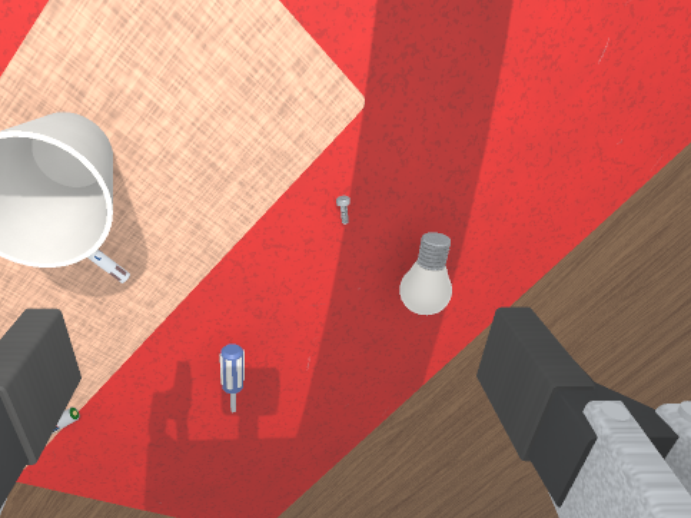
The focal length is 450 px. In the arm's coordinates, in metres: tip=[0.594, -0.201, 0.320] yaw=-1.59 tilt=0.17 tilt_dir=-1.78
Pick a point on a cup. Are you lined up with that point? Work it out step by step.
Cup: pixel (37, 191)
Going straight down, the gripper lands at: (221, 115)
Gap right in the picture ≈ -0.131 m
Gap up in the picture ≈ -0.040 m
Picture right, in the arm's axes = (cos(yaw), sin(yaw)) = (cos(-1.59), sin(-1.59)) = (-0.019, -1.000)
Picture up, in the arm's axes = (-sin(yaw), cos(yaw)) = (1.000, -0.019)
Move = gap right × picture right + gap up × picture up = -0.131 × (-0.019, -1.000) + (-0.040) × (1.000, -0.019) = (-0.038, 0.132) m
Target = tip + move = (0.594, -0.201) + (-0.038, 0.132) = (0.556, -0.069) m
Distance to move = √((-0.038)² + 0.132²) = 0.137 m
Lined up (within 0.02 m)? 0.137 ≥ 0.02, so no
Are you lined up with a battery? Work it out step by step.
Battery: pixel (109, 266)
Going straight down, the gripper lands at: (221, 115)
Gap right in the picture ≈ -0.101 m
Gap up in the picture ≈ -0.114 m
Picture right, in the arm's axes = (cos(yaw), sin(yaw)) = (cos(-1.59), sin(-1.59)) = (-0.019, -1.000)
Picture up, in the arm's axes = (-sin(yaw), cos(yaw)) = (1.000, -0.019)
Move = gap right × picture right + gap up × picture up = -0.101 × (-0.019, -1.000) + (-0.114) × (1.000, -0.019) = (-0.112, 0.103) m
Target = tip + move = (0.594, -0.201) + (-0.112, 0.103) = (0.482, -0.098) m
Distance to move = √((-0.112)² + 0.103²) = 0.152 m
Lined up (within 0.02 m)? 0.152 ≥ 0.02, so no
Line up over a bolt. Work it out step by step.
Bolt: pixel (344, 208)
Going straight down, the gripper lands at: (221, 115)
Gap right in the picture ≈ 0.098 m
Gap up in the picture ≈ -0.078 m
Picture right, in the arm's axes = (cos(yaw), sin(yaw)) = (cos(-1.59), sin(-1.59)) = (-0.019, -1.000)
Picture up, in the arm's axes = (-sin(yaw), cos(yaw)) = (1.000, -0.019)
Move = gap right × picture right + gap up × picture up = 0.098 × (-0.019, -1.000) + (-0.078) × (1.000, -0.019) = (-0.080, -0.097) m
Target = tip + move = (0.594, -0.201) + (-0.080, -0.097) = (0.514, -0.298) m
Distance to move = √((-0.080)² + (-0.097)²) = 0.126 m
Lined up before moving (within 0.02 m)? 0.126 ≥ 0.02, so no
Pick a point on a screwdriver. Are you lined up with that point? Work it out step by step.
Screwdriver: pixel (232, 371)
Going straight down, the gripper lands at: (221, 115)
Gap right in the picture ≈ -0.008 m (measured parallel to the ground, though from here the point appears right of the landing spot)
Gap up in the picture ≈ -0.237 m
Picture right, in the arm's axes = (cos(yaw), sin(yaw)) = (cos(-1.59), sin(-1.59)) = (-0.019, -1.000)
Picture up, in the arm's axes = (-sin(yaw), cos(yaw)) = (1.000, -0.019)
Move = gap right × picture right + gap up × picture up = -0.008 × (-0.019, -1.000) + (-0.237) × (1.000, -0.019) = (-0.237, 0.013) m
Target = tip + move = (0.594, -0.201) + (-0.237, 0.013) = (0.357, -0.188) m
Distance to move = √((-0.237)² + 0.013²) = 0.237 m
Lined up (within 0.02 m)? 0.237 ≥ 0.02, so no
